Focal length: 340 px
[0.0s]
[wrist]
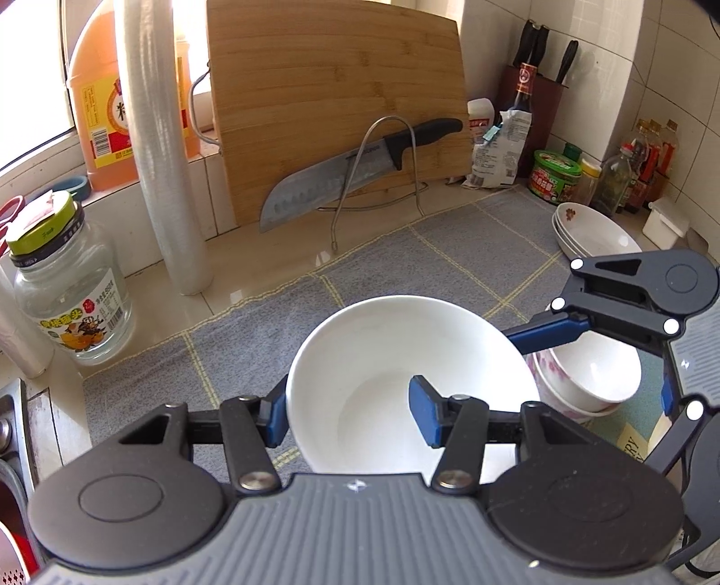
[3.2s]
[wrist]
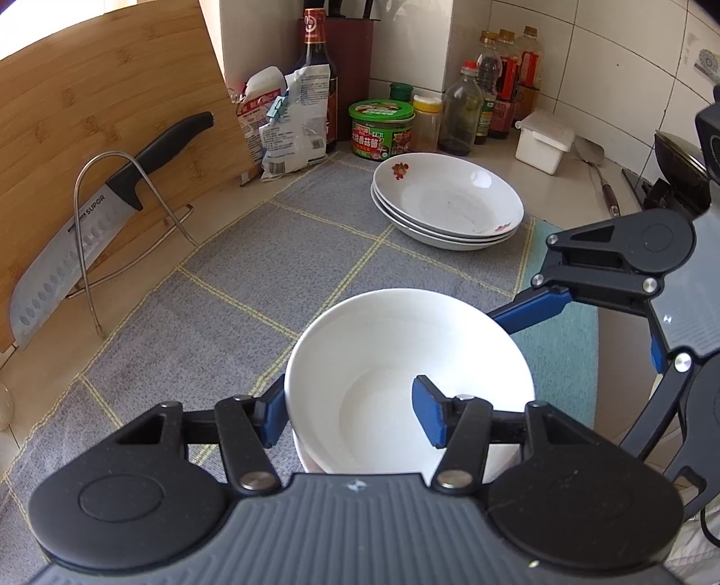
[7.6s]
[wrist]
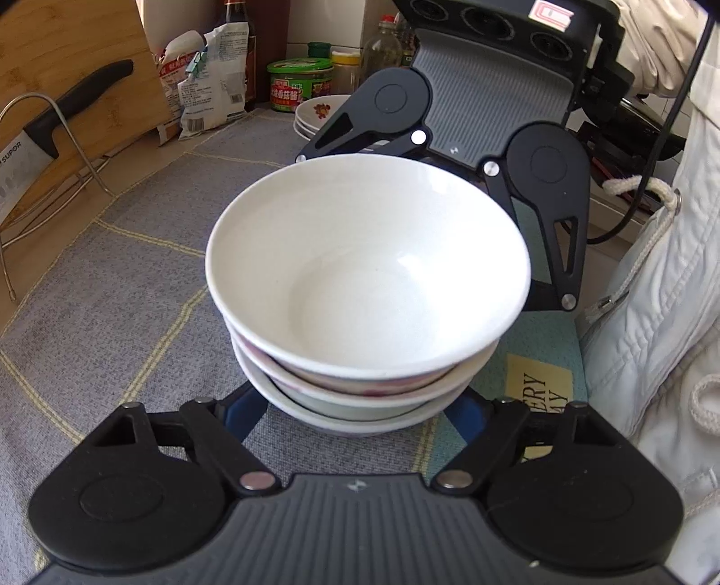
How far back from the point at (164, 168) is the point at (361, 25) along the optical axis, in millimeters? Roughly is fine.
Approximately 125 mm.
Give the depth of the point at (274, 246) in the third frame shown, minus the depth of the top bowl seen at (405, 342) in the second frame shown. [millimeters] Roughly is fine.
-46 mm.
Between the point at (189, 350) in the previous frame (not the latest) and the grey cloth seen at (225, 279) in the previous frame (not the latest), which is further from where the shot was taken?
The grey cloth seen at (225, 279) in the previous frame (not the latest).
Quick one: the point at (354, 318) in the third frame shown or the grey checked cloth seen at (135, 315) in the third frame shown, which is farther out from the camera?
The grey checked cloth seen at (135, 315) in the third frame shown.
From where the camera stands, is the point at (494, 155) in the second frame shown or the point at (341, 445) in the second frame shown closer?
The point at (341, 445) in the second frame shown.
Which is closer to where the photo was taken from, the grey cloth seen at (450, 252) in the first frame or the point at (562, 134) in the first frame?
The grey cloth seen at (450, 252) in the first frame.
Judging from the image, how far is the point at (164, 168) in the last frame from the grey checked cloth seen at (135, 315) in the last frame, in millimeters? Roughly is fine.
Approximately 217 mm.
